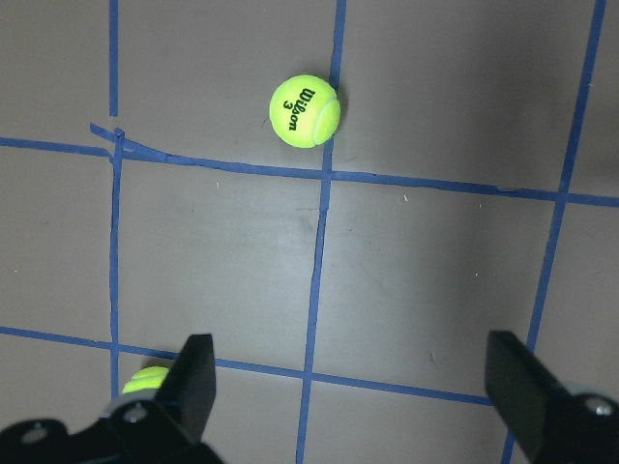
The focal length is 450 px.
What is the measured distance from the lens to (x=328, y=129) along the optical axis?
0.42 m

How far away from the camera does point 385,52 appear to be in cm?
44.4

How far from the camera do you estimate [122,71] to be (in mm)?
478

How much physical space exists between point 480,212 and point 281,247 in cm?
21.3

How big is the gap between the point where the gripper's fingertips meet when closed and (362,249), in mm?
333

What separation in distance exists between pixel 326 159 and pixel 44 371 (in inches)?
17.66

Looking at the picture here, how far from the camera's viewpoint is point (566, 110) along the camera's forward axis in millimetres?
436

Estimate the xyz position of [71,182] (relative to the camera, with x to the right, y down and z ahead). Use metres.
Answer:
(-0.280, -0.054, 0.512)

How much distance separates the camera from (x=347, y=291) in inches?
19.77

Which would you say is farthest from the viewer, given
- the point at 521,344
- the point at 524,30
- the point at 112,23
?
the point at 112,23

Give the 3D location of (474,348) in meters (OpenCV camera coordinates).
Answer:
(0.173, 0.131, 0.500)

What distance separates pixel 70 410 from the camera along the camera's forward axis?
0.58 m

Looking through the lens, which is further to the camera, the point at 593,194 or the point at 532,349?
the point at 532,349

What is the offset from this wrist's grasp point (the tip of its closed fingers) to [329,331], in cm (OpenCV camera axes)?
(0.2, 7.6, 35.6)

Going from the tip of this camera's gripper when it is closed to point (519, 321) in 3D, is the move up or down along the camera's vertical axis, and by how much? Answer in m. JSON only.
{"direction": "down", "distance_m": 0.060}

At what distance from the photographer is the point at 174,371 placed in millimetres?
117

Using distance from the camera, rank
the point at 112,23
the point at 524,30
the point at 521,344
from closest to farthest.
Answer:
the point at 521,344 → the point at 524,30 → the point at 112,23

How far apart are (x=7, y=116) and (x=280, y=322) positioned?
15.10 inches

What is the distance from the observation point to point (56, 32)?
1.565ft

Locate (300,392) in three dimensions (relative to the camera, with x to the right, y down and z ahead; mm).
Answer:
(-21, 193, 537)

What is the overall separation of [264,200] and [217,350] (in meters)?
0.19

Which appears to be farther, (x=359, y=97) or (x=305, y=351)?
(x=305, y=351)

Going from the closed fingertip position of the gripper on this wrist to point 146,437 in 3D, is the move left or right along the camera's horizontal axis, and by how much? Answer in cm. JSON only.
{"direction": "left", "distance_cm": 4.6}

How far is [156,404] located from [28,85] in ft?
1.70

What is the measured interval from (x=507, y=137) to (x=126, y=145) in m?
0.40

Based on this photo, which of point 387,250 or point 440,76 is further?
point 387,250

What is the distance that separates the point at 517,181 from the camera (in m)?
0.46
